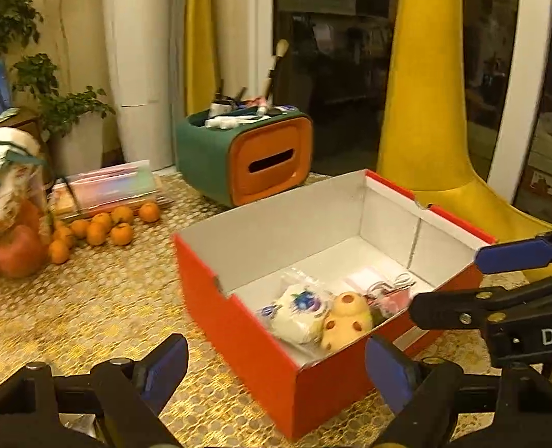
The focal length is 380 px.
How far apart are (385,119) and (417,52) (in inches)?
6.03

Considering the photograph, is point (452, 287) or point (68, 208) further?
point (68, 208)

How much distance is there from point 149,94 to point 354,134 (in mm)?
1341

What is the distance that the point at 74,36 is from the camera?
4.747 ft

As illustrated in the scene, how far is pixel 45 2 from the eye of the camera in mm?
1264

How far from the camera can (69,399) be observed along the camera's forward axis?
0.262 feet

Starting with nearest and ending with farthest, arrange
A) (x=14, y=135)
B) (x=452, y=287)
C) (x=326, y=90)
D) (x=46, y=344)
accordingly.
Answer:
1. (x=452, y=287)
2. (x=46, y=344)
3. (x=14, y=135)
4. (x=326, y=90)

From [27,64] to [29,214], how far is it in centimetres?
131.6

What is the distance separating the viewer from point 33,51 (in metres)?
1.340

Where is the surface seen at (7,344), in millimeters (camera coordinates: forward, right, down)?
(364, -324, 140)

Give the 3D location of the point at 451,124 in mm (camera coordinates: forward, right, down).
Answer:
(627, 314, -184)

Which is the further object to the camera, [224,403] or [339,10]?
[339,10]

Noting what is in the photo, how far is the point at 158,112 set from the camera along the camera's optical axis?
64.55 inches

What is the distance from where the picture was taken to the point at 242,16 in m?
1.474

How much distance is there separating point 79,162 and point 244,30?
929 millimetres

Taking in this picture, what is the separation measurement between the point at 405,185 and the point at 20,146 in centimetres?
64.7

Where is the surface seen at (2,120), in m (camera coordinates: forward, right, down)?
(1.319, -1.180, -0.468)

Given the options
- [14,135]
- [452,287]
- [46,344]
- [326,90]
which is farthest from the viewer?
[326,90]

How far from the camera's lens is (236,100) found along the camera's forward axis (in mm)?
630

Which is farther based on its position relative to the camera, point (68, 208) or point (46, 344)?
point (68, 208)

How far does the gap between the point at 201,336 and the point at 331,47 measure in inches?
80.11

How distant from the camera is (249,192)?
584 mm

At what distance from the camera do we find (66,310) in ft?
1.384
